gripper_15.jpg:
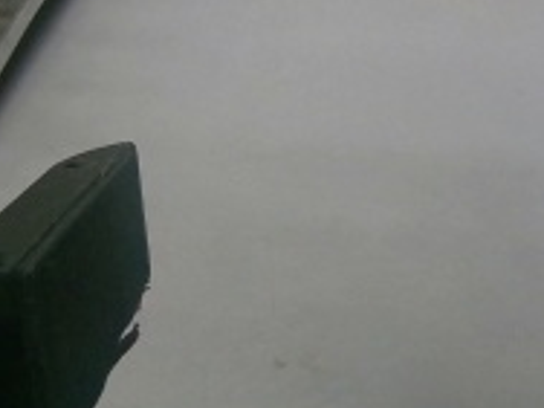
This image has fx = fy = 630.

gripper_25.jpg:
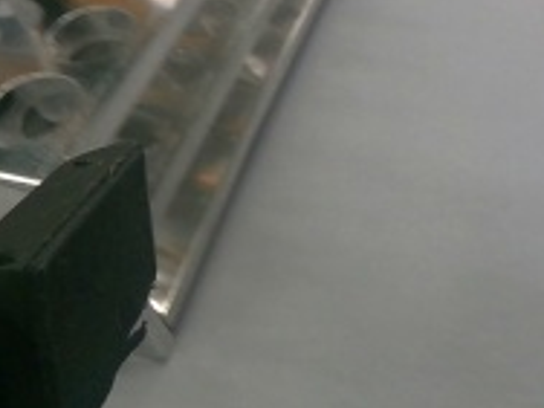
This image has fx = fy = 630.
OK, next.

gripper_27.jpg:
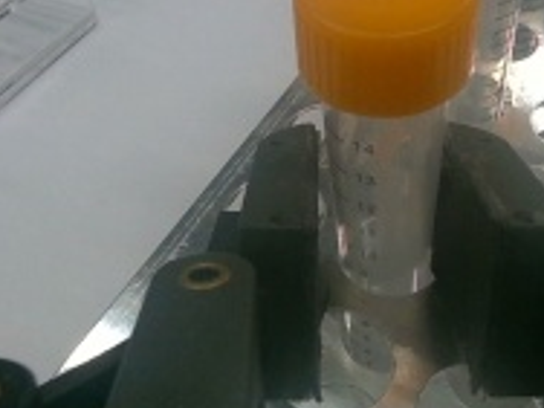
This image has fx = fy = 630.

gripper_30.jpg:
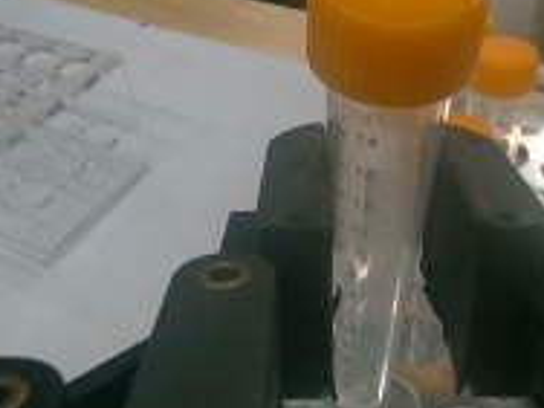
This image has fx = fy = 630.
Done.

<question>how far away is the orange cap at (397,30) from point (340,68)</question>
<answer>0.9 cm</answer>
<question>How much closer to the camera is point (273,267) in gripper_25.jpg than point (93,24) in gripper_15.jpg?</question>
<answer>4.1 cm</answer>
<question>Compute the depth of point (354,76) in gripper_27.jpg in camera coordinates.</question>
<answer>6.9 cm</answer>
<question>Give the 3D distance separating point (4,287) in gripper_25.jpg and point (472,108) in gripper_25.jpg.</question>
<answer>17.9 cm</answer>
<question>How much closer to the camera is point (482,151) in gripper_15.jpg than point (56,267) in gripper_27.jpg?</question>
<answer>3.6 cm</answer>
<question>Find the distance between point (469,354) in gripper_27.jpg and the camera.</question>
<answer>8.8 cm</answer>
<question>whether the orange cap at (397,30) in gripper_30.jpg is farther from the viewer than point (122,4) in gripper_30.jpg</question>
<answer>No</answer>
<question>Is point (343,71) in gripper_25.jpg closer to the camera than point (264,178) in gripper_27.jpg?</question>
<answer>No</answer>
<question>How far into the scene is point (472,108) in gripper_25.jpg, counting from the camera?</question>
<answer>21.3 cm</answer>
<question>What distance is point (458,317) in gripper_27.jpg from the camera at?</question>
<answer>8.6 cm</answer>
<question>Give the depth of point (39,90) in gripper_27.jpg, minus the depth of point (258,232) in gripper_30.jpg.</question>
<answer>19.2 cm</answer>
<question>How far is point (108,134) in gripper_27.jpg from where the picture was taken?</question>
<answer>24.8 cm</answer>
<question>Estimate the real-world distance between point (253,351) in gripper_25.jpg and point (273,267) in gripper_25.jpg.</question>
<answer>2.6 cm</answer>
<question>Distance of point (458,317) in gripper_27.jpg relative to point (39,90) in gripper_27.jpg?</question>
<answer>22.8 cm</answer>
